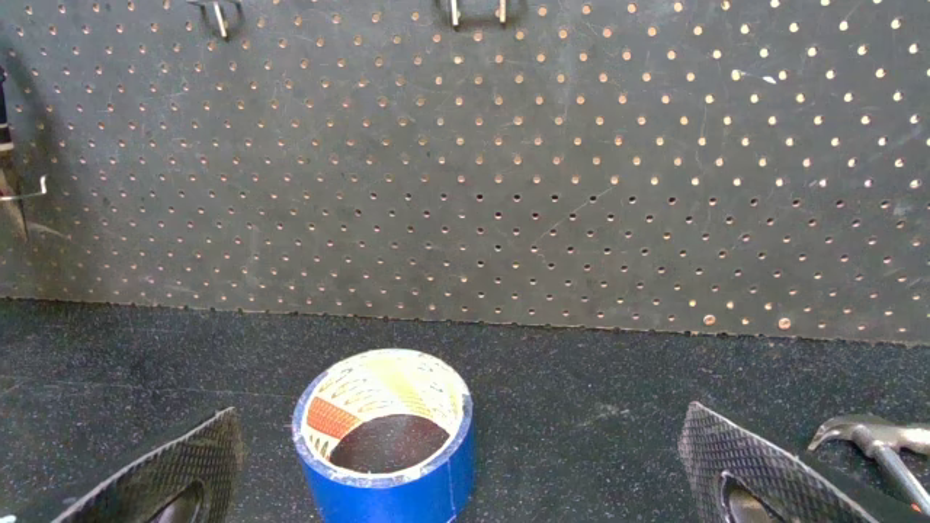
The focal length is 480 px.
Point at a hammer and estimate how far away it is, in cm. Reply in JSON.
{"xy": [879, 438], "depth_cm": 25.4}
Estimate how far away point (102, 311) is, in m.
0.41
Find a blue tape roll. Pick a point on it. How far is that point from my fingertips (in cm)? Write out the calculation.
Where the fingertips would meet: at (463, 412), depth: about 9.9 cm
Blue tape roll: at (417, 494), depth: about 21.2 cm
Forward = object depth - fingertip depth = 21.2 - 9.9 = 11.3 cm
Right of the fingertips: about -2.0 cm
Down from the fingertips: about 7.1 cm
Straight-line distance = sqrt(forward^2 + right^2 + down^2) = sqrt(11.3^2 + (-2.0)^2 + 7.1^2) = 13.5 cm
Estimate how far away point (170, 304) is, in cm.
41.4
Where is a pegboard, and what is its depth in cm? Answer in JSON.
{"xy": [599, 164], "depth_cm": 30.8}
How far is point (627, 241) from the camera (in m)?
0.33
